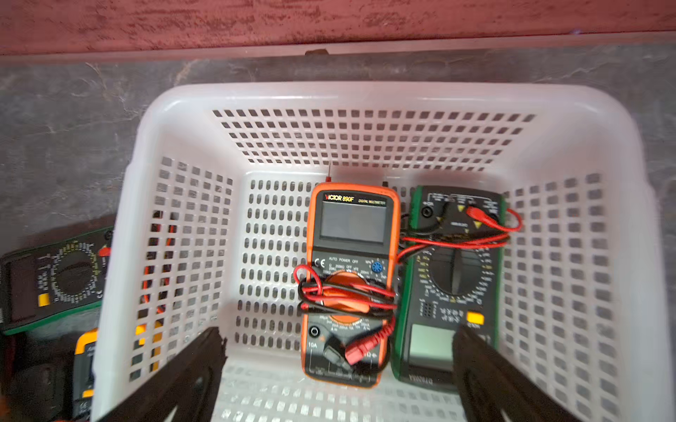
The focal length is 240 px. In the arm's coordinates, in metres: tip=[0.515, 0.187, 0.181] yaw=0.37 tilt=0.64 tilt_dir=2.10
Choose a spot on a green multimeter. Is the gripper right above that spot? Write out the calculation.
Green multimeter: pixel (451, 279)
Where the gripper would land: (349, 294)
Offset right in the picture ≈ 0.088 m
Offset up in the picture ≈ 0.012 m
Picture right, in the arm's axes = (cos(yaw), sin(yaw)) = (cos(0.37), sin(0.37)) = (0.932, 0.362)
Picture up, in the arm's axes = (-sin(yaw), cos(yaw)) = (-0.362, 0.932)
Move = offset right · picture right + offset up · picture up = 0.088 · (0.932, 0.362) + 0.012 · (-0.362, 0.932) = (0.078, 0.043) m
New position = tip + move = (0.515, 0.187) + (0.078, 0.043) = (0.593, 0.230) m
Distance to move = √(0.078² + 0.043²) = 0.089 m
Lined up (within 0.02 m)? 0.089 ≥ 0.02, so no
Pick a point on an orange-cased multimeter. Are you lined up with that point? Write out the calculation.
Orange-cased multimeter: pixel (355, 213)
Where the gripper would land: (349, 294)
Offset right in the picture ≈ 0.005 m
Offset up in the picture ≈ 0.065 m
Picture right, in the arm's axes = (cos(yaw), sin(yaw)) = (cos(0.37), sin(0.37)) = (0.932, 0.362)
Picture up, in the arm's axes = (-sin(yaw), cos(yaw)) = (-0.362, 0.932)
Move = offset right · picture right + offset up · picture up = 0.005 · (0.932, 0.362) + 0.065 · (-0.362, 0.932) = (-0.019, 0.062) m
New position = tip + move = (0.515, 0.187) + (-0.019, 0.062) = (0.496, 0.249) m
Distance to move = √((-0.019)² + 0.062²) = 0.065 m
Lined up (within 0.02 m)? 0.065 ≥ 0.02, so no
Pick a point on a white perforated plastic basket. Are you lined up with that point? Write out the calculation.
White perforated plastic basket: pixel (236, 150)
Where the gripper would land: (349, 294)
Offset right in the picture ≈ -0.114 m
Offset up in the picture ≈ 0.126 m
Picture right, in the arm's axes = (cos(yaw), sin(yaw)) = (cos(0.37), sin(0.37)) = (0.932, 0.362)
Picture up, in the arm's axes = (-sin(yaw), cos(yaw)) = (-0.362, 0.932)
Move = offset right · picture right + offset up · picture up = -0.114 · (0.932, 0.362) + 0.126 · (-0.362, 0.932) = (-0.152, 0.076) m
New position = tip + move = (0.515, 0.187) + (-0.152, 0.076) = (0.363, 0.263) m
Distance to move = √((-0.152)² + 0.076²) = 0.170 m
Lined up (within 0.02 m)? 0.170 ≥ 0.02, so no
